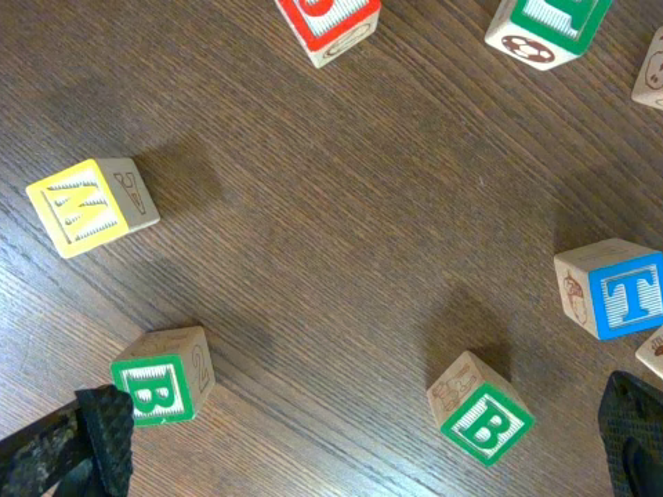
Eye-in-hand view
tool tip to the red-printed block at (x=332, y=22): 127 mm
gripper-frame in-plane gripper move to the cube at (x=93, y=202): 97 mm to the left, 14 mm up
measured depth of the cube at (x=93, y=202): 168 mm
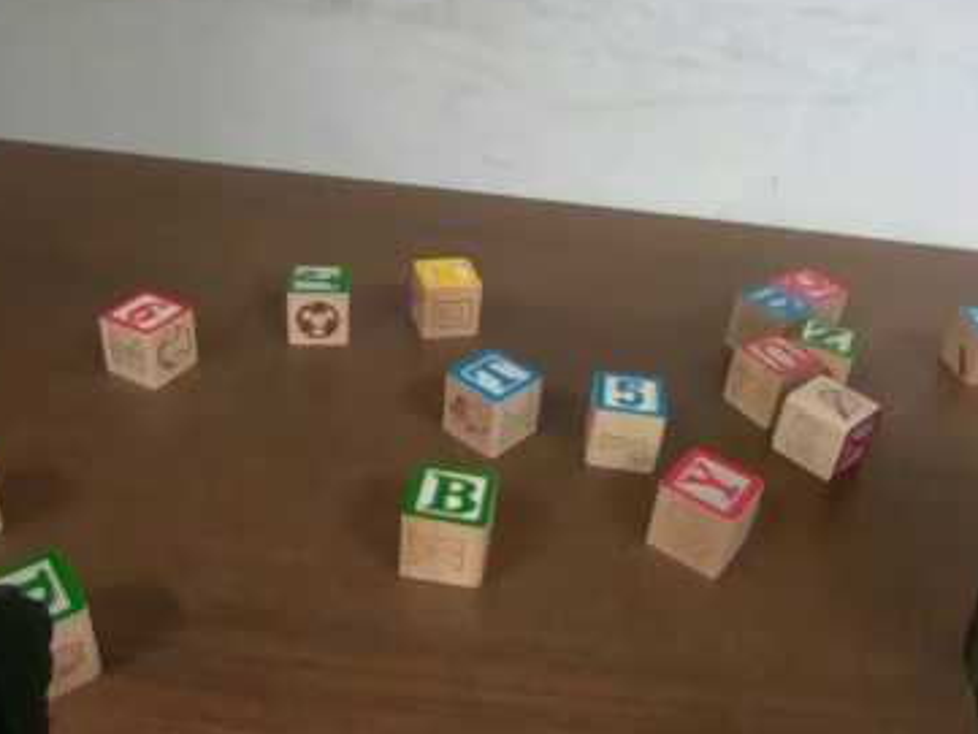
tool tip to the yellow-topped cube at (x=448, y=280): 360 mm
measured depth of the green-faced block at (x=456, y=488): 318 mm
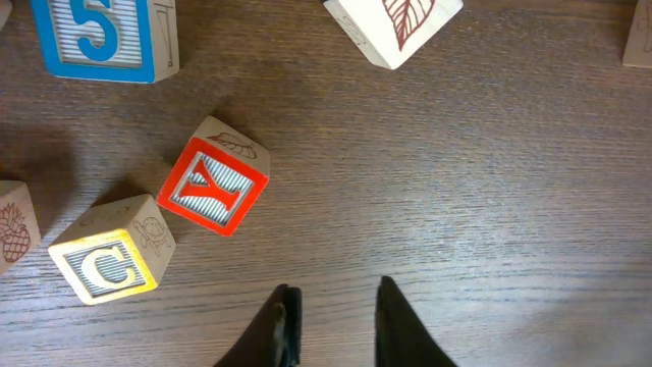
tool tip to the cube at (x=218, y=178): 56 mm
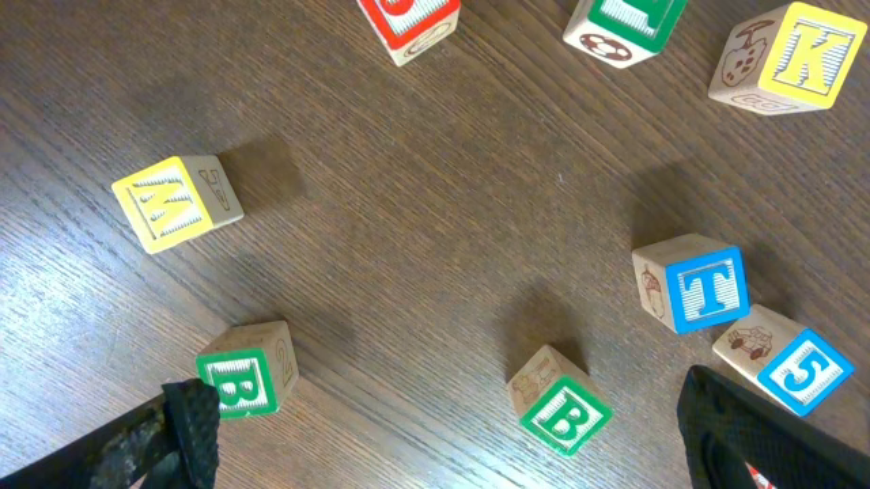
tool tip to the green-faced block at (x=246, y=364): 117 mm
